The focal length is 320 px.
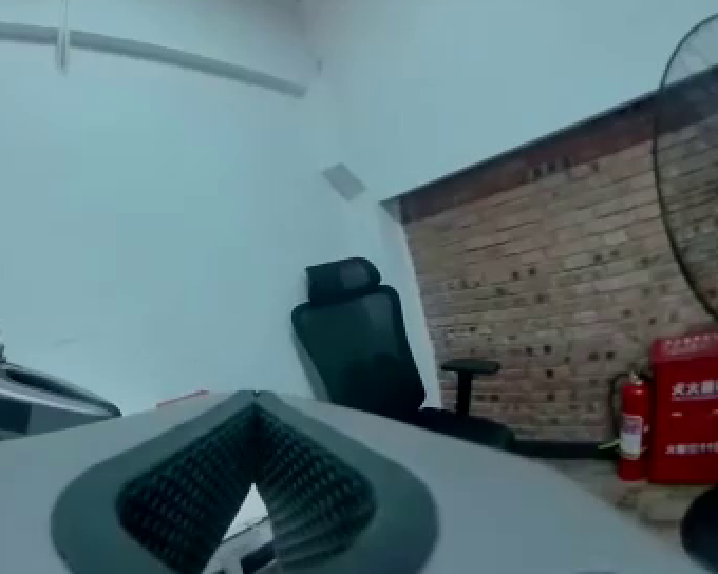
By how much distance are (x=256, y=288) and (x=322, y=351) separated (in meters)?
0.352

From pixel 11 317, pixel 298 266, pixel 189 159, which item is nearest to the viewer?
pixel 11 317

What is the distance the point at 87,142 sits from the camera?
0.694 m

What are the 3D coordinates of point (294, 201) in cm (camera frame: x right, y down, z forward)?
(-27.7, -38.3, 138.3)

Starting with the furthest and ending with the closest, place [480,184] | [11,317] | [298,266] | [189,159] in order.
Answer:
1. [480,184]
2. [298,266]
3. [189,159]
4. [11,317]

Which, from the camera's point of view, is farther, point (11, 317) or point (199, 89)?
point (199, 89)

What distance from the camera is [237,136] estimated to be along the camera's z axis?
3.862 ft

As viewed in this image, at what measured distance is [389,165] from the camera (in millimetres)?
1578

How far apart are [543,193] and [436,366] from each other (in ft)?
3.280

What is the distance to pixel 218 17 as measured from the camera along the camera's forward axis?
3.608 feet

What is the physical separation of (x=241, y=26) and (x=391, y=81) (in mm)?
812

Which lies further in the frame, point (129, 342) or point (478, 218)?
point (478, 218)

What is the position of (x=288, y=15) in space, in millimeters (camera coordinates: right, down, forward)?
(-318, -1641, 1520)

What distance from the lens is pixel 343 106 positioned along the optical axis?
163.6 centimetres

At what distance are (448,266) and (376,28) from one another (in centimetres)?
129.6

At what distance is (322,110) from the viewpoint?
1.590 meters

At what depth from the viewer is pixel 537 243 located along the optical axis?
1414mm

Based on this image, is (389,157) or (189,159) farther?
(389,157)

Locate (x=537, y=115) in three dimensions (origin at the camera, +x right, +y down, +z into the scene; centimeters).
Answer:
(75.6, -64.9, 118.6)

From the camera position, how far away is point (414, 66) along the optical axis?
138.6 cm

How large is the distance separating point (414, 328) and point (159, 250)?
4.262 ft

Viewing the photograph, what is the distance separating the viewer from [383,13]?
54.43 inches

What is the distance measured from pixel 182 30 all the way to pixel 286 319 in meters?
1.320
